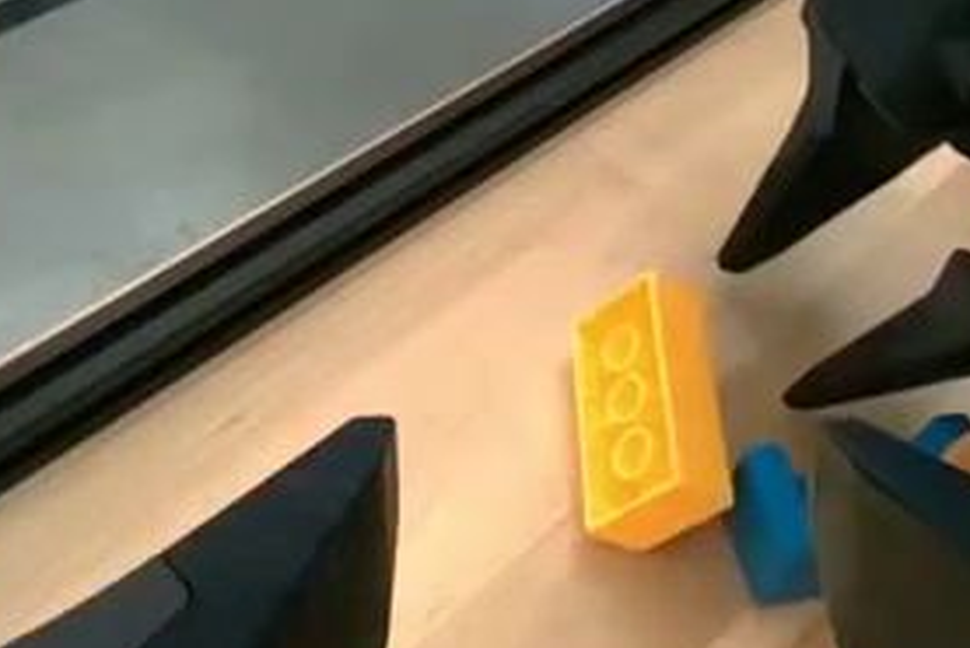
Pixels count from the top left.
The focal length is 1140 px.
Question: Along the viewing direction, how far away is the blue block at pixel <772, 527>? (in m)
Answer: 0.275 meters

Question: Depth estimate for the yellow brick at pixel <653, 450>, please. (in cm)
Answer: 27.9 centimeters

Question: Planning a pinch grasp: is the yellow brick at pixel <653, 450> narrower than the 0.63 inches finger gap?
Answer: nope

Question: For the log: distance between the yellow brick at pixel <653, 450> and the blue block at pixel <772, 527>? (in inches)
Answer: 1.3 inches

